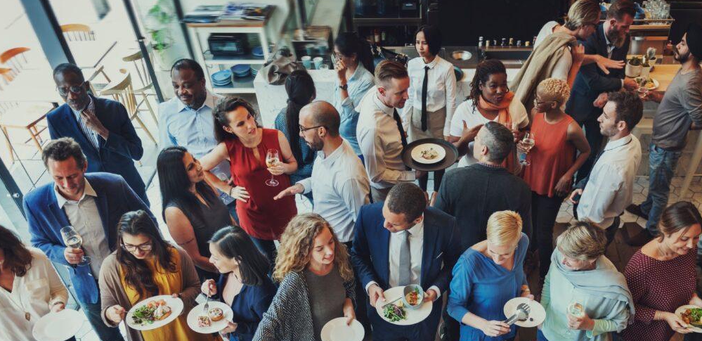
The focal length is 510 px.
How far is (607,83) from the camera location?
4132mm

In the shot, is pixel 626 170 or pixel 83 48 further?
pixel 83 48

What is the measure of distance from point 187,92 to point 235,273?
60.0 inches

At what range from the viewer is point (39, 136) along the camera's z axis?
515 centimetres

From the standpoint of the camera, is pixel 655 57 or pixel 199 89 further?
pixel 655 57

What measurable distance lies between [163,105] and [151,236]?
4.90 feet

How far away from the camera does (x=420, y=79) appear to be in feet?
13.8

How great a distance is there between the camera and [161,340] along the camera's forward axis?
9.04 ft

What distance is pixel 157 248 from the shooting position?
2.58 metres

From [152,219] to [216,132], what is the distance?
2.49 ft

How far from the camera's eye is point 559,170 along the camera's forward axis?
11.1 feet

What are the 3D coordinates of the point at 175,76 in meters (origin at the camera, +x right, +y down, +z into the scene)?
(-1.19, -0.64, 3.48)

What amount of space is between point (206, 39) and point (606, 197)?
4939 mm

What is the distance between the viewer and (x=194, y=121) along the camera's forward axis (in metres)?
3.62

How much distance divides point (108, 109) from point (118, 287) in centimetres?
145

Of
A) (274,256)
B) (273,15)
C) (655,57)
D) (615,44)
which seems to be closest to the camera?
(274,256)

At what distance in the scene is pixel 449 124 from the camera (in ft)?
13.9

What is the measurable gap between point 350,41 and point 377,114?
94cm

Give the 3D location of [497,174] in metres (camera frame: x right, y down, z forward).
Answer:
(0.81, 0.02, 2.83)

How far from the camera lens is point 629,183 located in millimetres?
3073

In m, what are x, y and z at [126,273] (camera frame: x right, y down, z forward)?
(-1.14, 0.52, 2.60)

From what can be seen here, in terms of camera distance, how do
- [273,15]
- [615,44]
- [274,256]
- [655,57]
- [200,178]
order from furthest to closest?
[273,15] → [655,57] → [615,44] → [274,256] → [200,178]

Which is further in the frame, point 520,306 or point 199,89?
point 199,89
